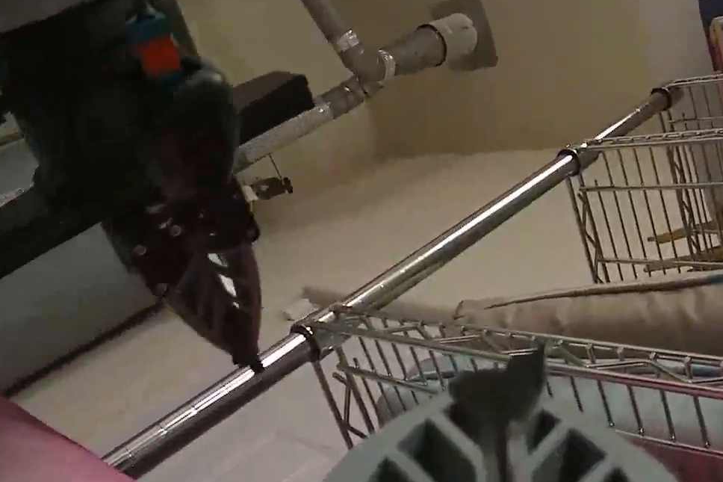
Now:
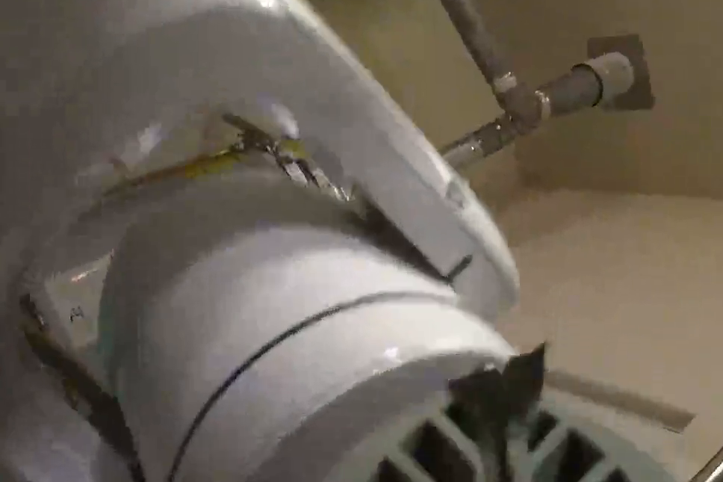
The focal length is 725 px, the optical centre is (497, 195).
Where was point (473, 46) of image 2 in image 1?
[312, 6]
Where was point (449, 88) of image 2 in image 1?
[300, 59]
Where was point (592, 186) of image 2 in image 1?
[447, 148]
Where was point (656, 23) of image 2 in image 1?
out of view
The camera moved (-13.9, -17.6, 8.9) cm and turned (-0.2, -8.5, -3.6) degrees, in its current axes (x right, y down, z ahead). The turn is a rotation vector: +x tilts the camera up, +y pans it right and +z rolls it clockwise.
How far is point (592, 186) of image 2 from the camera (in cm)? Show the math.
Same point in image 1: (447, 148)
Lens distortion: small
With the camera's turn undone = (447, 148) rotated by (0.2, 8.5, 3.6) degrees = (558, 146)
Parallax in y = 146 − 186 = -40 px
Pixels from centre = 146 − 195 = -49 px
Depth = (focal length × move down − pixels from centre × move ahead) / parallax = (725 × (-17.6) − (-49) × 8.9) / (-40) = (-12760 − (-436.1)) / (-40) = -12323.9 / (-40) = 308.1 cm
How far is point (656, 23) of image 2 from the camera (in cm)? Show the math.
Same point in image 1: out of view, so can't triangulate
Depth by eye ≈ 255.8 cm
